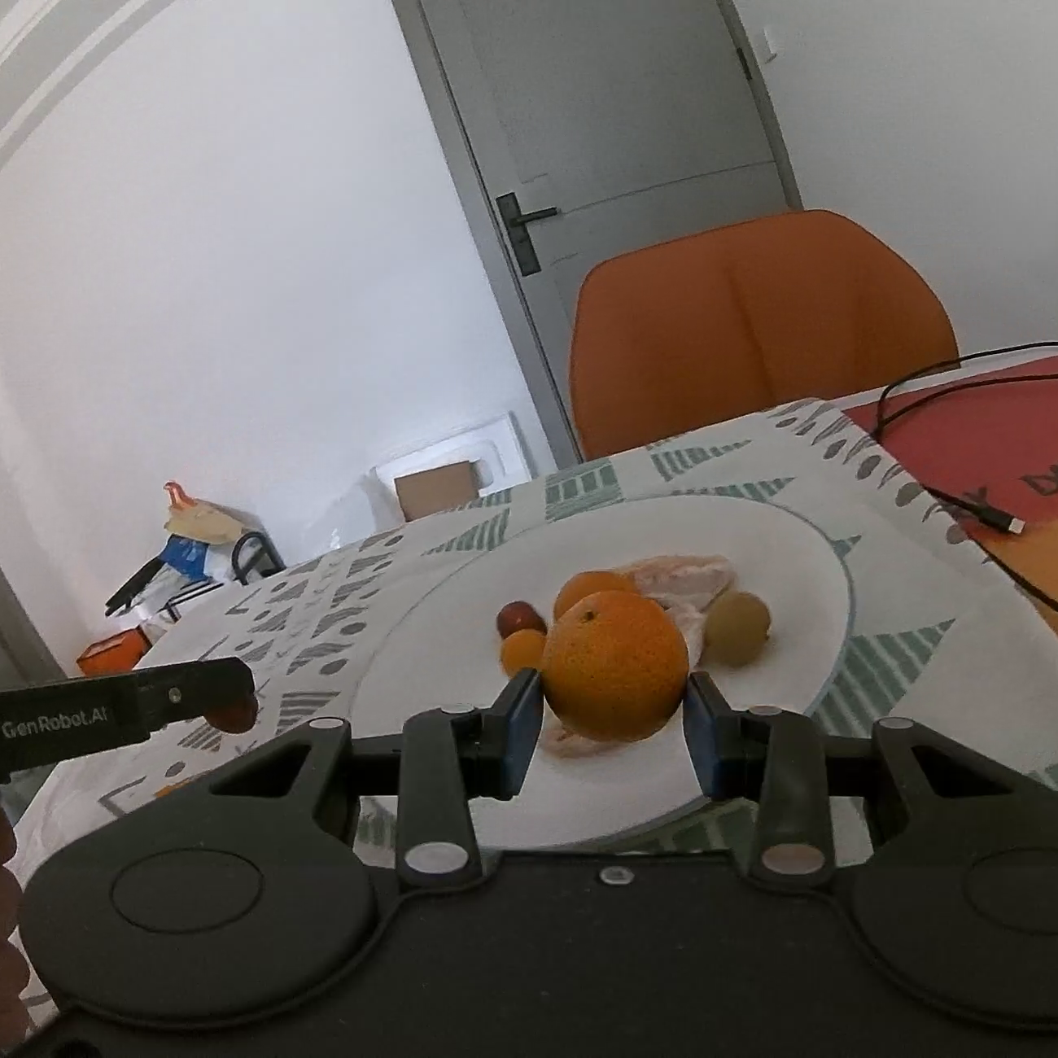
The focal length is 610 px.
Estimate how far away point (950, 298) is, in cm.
98.2
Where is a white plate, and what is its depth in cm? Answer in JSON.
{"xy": [443, 652], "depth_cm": 27.9}
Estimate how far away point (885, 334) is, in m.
0.661
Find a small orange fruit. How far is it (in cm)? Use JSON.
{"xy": [519, 648], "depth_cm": 26.1}
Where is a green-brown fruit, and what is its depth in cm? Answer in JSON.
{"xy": [736, 630], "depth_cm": 22.9}
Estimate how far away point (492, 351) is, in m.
1.624
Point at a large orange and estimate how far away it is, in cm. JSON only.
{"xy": [614, 666], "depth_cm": 12.6}
